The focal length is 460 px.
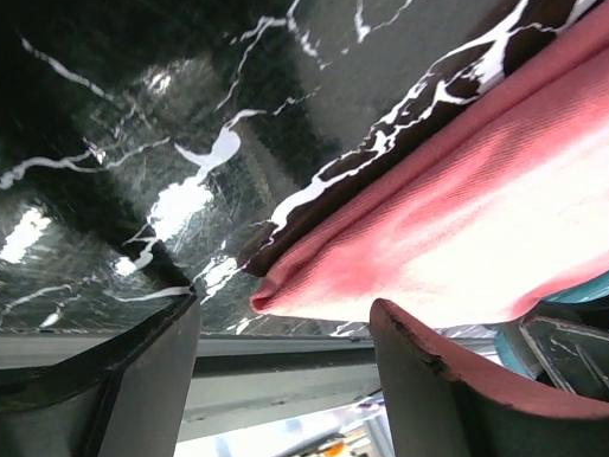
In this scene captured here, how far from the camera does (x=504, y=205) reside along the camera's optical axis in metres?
0.143

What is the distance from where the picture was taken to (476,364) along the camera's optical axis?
0.090 meters

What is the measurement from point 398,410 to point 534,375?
0.288 meters

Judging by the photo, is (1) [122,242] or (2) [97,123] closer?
(2) [97,123]

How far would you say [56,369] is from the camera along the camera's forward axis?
0.080m

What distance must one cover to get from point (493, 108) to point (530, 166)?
0.71 inches

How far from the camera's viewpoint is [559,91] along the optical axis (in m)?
0.106

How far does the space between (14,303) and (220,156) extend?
2.59 inches

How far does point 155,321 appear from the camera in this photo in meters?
0.112

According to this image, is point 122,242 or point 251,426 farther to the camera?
point 251,426

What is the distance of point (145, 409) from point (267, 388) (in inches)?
8.77

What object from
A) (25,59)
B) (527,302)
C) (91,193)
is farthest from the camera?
(527,302)

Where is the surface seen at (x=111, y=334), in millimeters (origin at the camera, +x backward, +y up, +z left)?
(-147, -35, 63)

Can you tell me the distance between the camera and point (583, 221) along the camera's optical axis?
0.195 m

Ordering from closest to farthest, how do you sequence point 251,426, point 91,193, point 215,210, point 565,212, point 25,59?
point 25,59, point 91,193, point 215,210, point 565,212, point 251,426

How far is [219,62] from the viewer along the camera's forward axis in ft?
0.252

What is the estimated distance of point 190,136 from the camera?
8.8 cm

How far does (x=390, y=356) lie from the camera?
0.121 meters

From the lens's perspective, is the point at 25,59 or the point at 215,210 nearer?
the point at 25,59

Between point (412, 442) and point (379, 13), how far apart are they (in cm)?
8.7

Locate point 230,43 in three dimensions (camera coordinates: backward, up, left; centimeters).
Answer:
(-7.5, 3.0, 1.2)

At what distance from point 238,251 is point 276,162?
38 mm

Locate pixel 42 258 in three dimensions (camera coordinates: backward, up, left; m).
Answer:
(-0.101, -0.007, 0.059)
